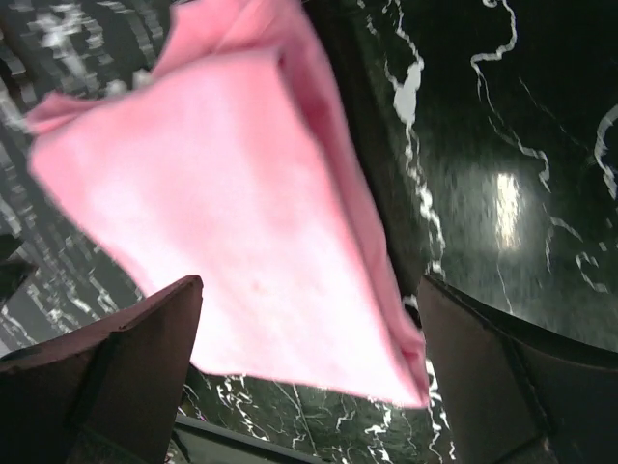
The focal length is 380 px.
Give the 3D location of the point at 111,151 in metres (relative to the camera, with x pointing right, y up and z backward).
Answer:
(-0.119, 0.050, -0.222)

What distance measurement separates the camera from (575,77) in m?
0.15

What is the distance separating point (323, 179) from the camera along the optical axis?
0.17m

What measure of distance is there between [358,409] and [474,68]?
0.28 meters

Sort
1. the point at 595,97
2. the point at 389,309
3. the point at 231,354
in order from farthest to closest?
the point at 231,354, the point at 389,309, the point at 595,97

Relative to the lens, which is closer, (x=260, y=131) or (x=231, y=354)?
(x=260, y=131)

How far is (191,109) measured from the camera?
183mm

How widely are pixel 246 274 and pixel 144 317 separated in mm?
136

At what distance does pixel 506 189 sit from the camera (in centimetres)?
18.3

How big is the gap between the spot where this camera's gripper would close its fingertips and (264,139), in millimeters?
73

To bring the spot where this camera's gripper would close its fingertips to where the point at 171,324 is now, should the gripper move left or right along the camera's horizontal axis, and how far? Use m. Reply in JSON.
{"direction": "left", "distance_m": 0.042}

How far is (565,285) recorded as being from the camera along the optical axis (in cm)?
19.6

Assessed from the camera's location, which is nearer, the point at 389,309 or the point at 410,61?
the point at 410,61

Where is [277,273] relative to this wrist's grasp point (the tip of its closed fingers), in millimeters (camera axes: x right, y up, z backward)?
(-19, -2, -74)

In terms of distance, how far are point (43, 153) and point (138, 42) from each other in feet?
0.33

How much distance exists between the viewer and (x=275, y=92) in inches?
6.52

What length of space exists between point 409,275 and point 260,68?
14.5 centimetres

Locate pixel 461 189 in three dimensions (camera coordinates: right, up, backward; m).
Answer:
(0.076, 0.024, -0.192)

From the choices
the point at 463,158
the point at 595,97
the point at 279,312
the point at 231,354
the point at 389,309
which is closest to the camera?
the point at 595,97

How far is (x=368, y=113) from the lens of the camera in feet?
0.62

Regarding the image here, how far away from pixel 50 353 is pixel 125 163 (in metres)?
0.17

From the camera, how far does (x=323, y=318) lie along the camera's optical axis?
227mm

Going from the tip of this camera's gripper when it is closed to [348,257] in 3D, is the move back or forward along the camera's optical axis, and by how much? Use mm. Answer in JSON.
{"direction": "forward", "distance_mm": 41}

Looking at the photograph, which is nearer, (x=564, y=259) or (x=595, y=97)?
(x=595, y=97)

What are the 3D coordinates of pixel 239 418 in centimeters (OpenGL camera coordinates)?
(-8.3, -20.7, -42.8)

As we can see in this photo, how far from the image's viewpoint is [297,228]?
0.20 m

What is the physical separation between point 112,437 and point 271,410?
1.099 ft
